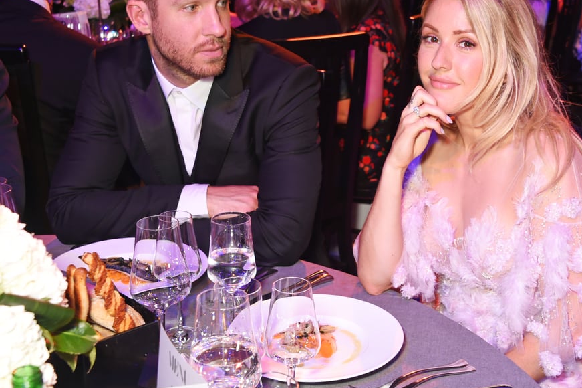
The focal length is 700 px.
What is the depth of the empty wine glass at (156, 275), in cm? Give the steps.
Opposite edges: (173, 218), (161, 323)
Physical size ≈ 18.6 cm
Size in pixels = sqrt((173 - 161)^2 + (323 - 218)^2) = 106 px
Depth = focal length * physical size / size in pixels = 700 * 18.6 / 106 = 122.8 cm
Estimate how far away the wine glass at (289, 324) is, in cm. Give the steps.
Opposite edges: (291, 276), (291, 385)
Physical size ≈ 16.3 cm
Size in pixels = 385 - 276 = 109 px
Depth = focal length * physical size / size in pixels = 700 * 16.3 / 109 = 104.7 cm
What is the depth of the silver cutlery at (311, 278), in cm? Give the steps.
Opposite edges: (262, 297), (330, 273)
Physical size ≈ 15.6 cm
Size in pixels = sqrt((330 - 262)^2 + (297 - 273)^2) = 72 px
Depth = focal length * physical size / size in pixels = 700 * 15.6 / 72 = 151.7 cm
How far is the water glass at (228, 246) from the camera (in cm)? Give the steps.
Opposite edges: (233, 212), (232, 290)
Physical size ≈ 14.8 cm
Size in pixels = sqrt((233 - 232)^2 + (290 - 212)^2) = 78 px
Depth = focal length * physical size / size in pixels = 700 * 14.8 / 78 = 132.8 cm
